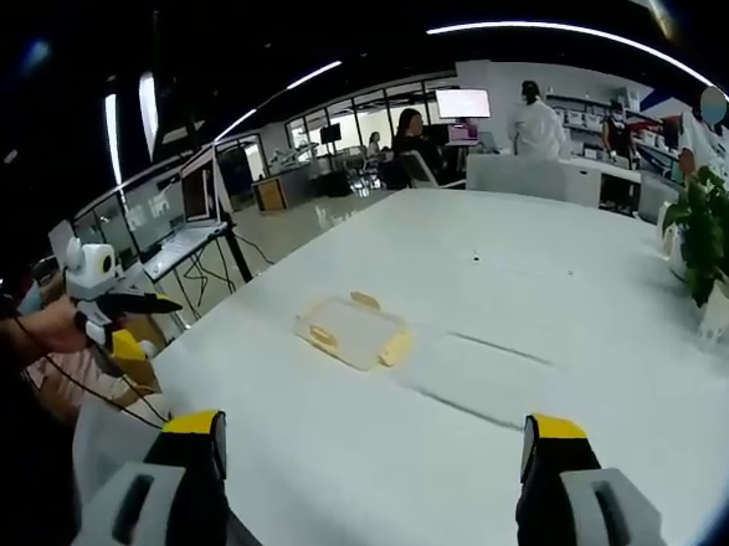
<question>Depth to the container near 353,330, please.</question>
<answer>15.8 inches</answer>
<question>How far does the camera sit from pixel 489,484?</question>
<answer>6.4 inches</answer>
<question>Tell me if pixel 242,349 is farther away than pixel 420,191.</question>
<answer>no</answer>
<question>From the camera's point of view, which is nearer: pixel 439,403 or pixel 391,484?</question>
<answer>pixel 391,484</answer>
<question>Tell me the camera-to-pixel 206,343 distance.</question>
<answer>17.7 inches</answer>
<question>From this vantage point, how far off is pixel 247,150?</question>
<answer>201.5 inches</answer>
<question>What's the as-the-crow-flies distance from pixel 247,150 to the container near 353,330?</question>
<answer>242.4 inches</answer>
